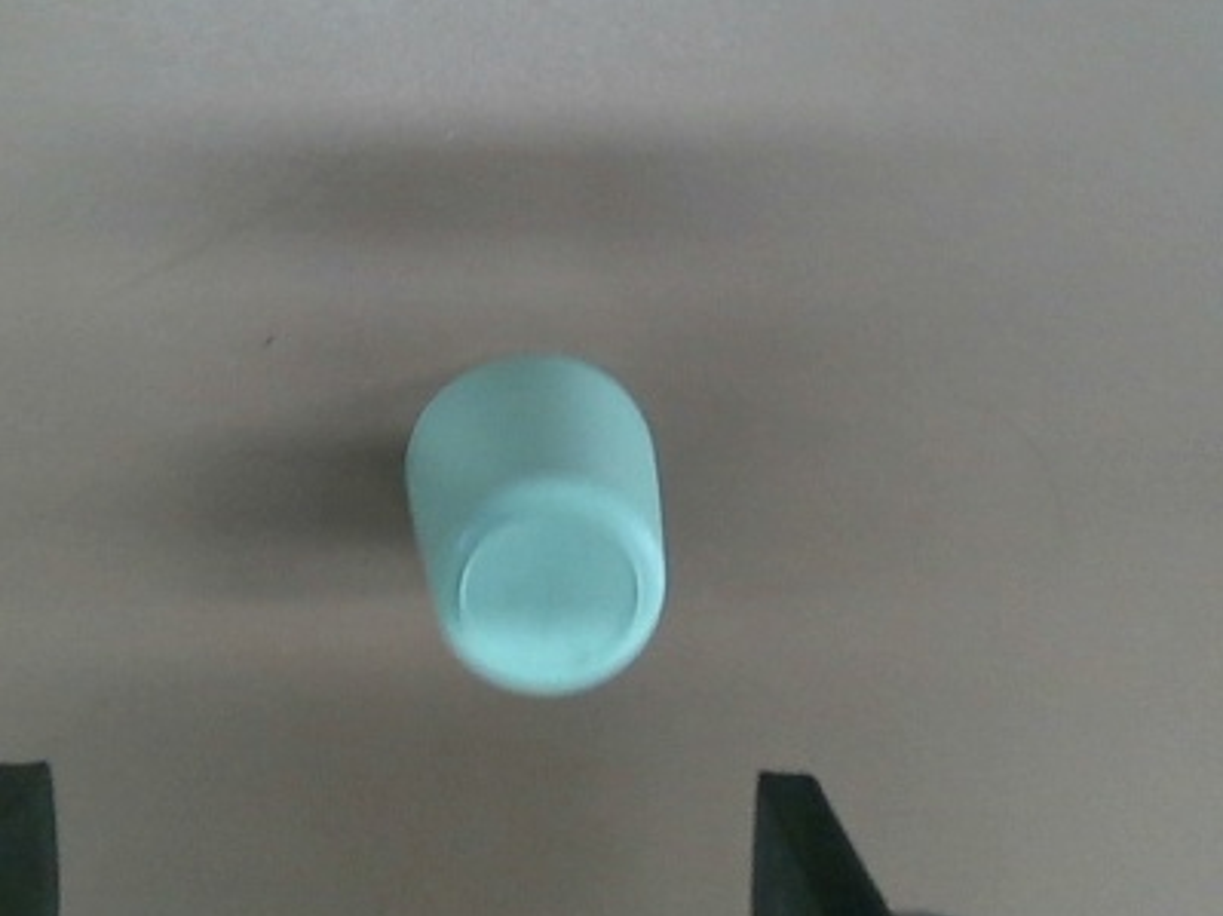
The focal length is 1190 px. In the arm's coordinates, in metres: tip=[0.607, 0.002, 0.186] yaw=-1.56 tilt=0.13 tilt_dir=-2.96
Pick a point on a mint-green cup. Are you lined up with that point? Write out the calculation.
Mint-green cup: pixel (531, 464)
Where the gripper would land: (435, 428)
Error right in the image ≈ 0.024 m
Error up in the image ≈ 0.003 m
Image right, in the arm's axes = (cos(yaw), sin(yaw)) = (cos(-1.56), sin(-1.56)) = (0.011, -1.000)
Image up, in the arm's axes = (-sin(yaw), cos(yaw)) = (1.000, 0.011)
Move = error right · image right + error up · image up = 0.024 · (0.011, -1.000) + 0.003 · (1.000, 0.011) = (0.003, -0.024) m
Goal = tip + move = (0.607, 0.002) + (0.003, -0.024) = (0.610, -0.022) m
Distance to move = √(0.003² + (-0.024)²) = 0.024 m
Lined up (within 0.02 m)? 0.024 ≥ 0.02, so no
